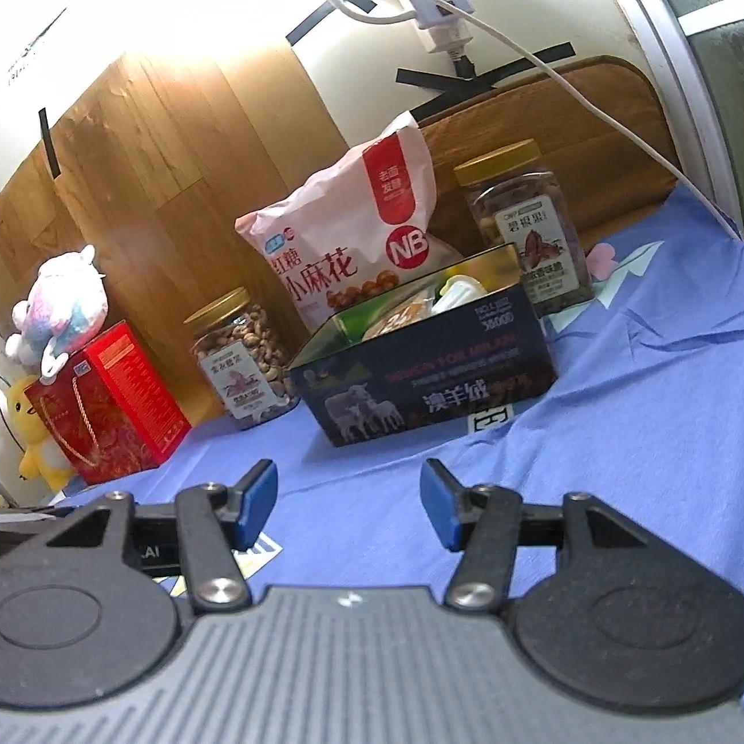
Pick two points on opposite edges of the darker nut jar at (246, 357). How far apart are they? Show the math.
Physical size ≈ 10.0 cm
Edge pixels: (207, 379), (279, 340)
Size in pixels = √((279 - 207)² + (379 - 340)²) = 82 px
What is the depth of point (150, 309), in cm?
57.4
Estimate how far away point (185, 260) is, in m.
0.530
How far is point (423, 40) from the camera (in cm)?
35.3
